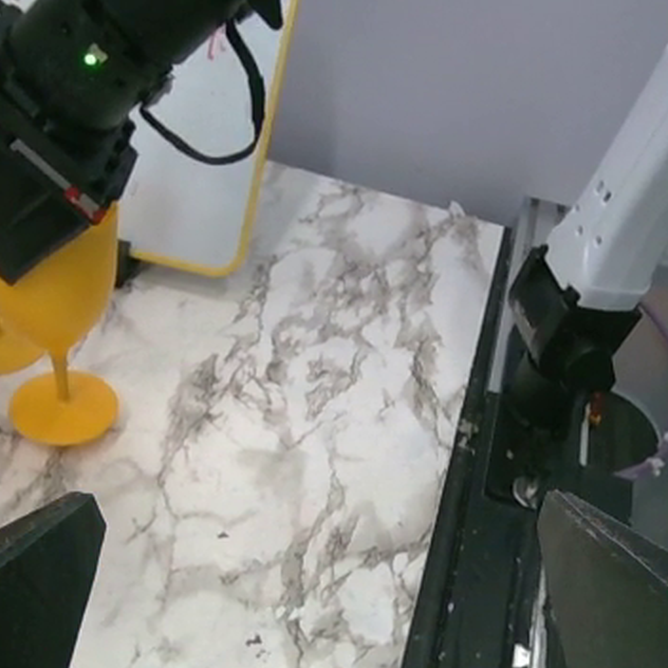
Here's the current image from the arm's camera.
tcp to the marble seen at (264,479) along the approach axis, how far Counting only the direction the gripper points, the marble seen at (264,479) is ahead of the jaw tips by 23.6 centimetres.
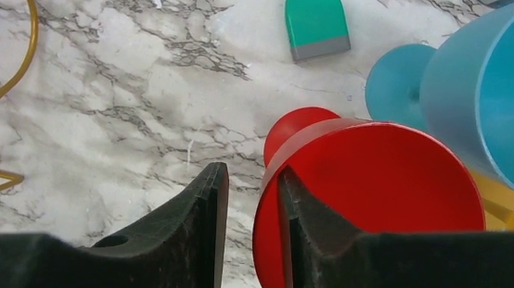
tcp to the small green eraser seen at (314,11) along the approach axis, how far Counting only the direction the gripper points, the small green eraser seen at (314,11) is ahead of the jaw tips by 15.0 centimetres.
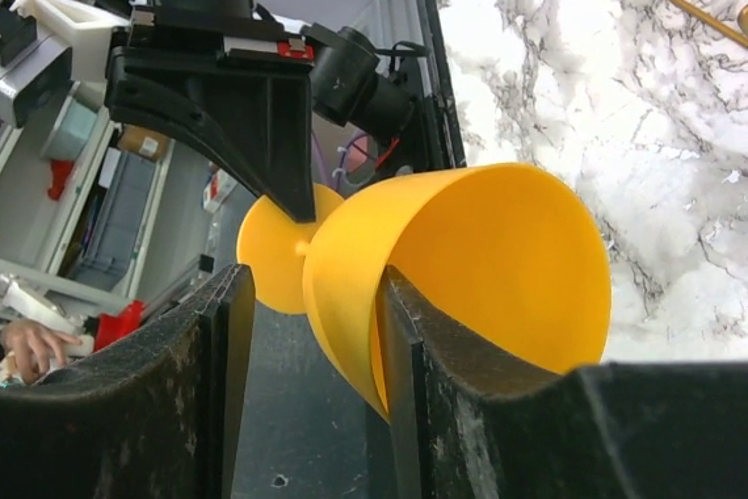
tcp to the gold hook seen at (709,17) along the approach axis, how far Counting only the direction the gripper points, the gold hook seen at (709,17) is ahead of the jaw tips by 23.7 centimetres.
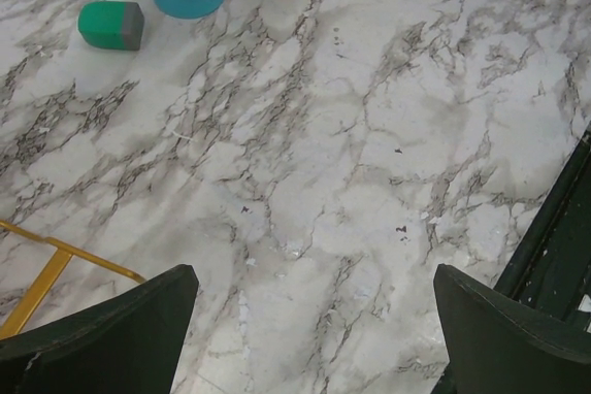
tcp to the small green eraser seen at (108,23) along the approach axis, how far Counting only the direction the gripper points, the small green eraser seen at (108,23) is ahead of the jaw tips by 30.8 centimetres.
